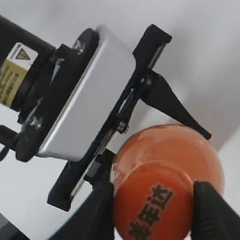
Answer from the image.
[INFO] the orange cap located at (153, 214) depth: 4.3 inches
